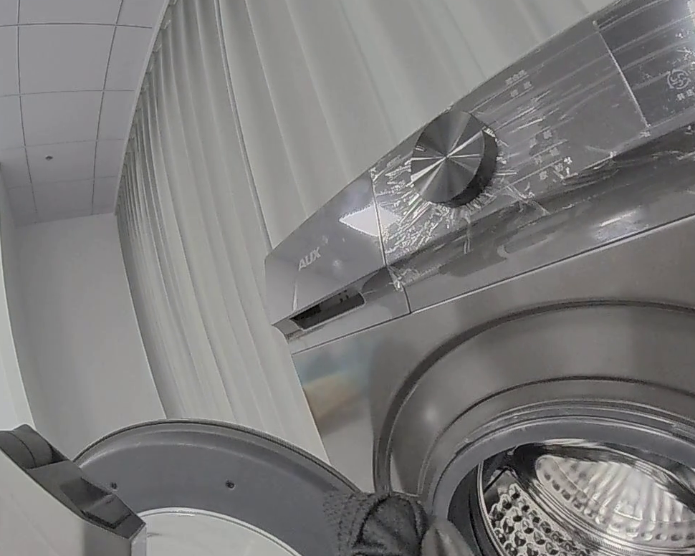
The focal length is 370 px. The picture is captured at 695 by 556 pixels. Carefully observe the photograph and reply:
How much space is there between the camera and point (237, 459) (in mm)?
320

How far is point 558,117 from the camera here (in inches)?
7.06

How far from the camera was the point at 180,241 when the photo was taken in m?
2.09

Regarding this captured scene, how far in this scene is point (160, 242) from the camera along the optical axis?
2.47m

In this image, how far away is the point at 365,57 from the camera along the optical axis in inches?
33.99

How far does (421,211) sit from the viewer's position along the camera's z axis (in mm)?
259

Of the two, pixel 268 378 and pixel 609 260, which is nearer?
pixel 609 260

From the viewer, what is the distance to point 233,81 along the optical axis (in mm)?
1347

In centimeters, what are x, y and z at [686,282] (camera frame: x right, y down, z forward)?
(16.8, -0.2, 14.0)

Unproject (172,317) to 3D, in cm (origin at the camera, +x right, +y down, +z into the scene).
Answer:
(-122.4, 25.4, 250.2)

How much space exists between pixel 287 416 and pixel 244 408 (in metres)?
0.45

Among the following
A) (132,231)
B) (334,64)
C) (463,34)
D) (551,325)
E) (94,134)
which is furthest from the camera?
(132,231)

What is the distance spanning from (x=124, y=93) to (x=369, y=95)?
2.71m

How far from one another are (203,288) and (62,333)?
266.8 cm

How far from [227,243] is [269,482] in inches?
52.58

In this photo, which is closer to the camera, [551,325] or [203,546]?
[551,325]

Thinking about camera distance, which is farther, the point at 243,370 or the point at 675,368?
the point at 243,370

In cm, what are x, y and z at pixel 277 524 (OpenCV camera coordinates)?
(-7.3, 23.0, 30.9)

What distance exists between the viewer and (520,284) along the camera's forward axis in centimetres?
21.3

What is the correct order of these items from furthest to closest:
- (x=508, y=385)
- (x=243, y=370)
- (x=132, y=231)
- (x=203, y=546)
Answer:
1. (x=132, y=231)
2. (x=243, y=370)
3. (x=203, y=546)
4. (x=508, y=385)

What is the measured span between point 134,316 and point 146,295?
0.84 meters

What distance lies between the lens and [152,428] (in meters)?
0.33

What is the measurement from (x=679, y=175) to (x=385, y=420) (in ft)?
1.01
